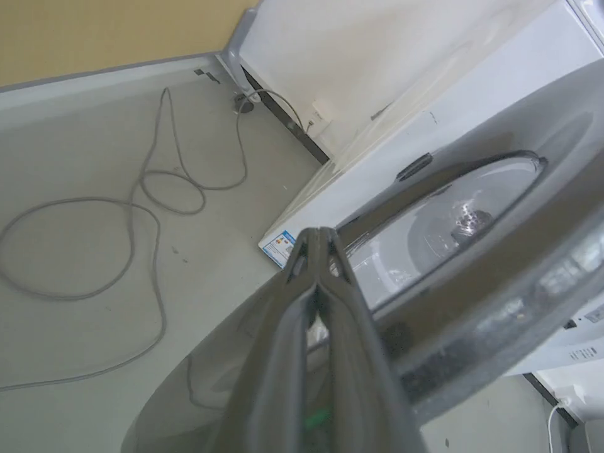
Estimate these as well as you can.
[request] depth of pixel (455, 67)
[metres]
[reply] Close to 0.504 m.
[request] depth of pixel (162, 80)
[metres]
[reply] Close to 0.937 m.
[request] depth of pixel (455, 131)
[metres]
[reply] Close to 0.434 m.
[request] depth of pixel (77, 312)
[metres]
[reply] Close to 0.557 m.
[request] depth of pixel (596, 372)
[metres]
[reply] Close to 1.124 m.
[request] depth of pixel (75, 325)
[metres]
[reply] Close to 0.545 m.
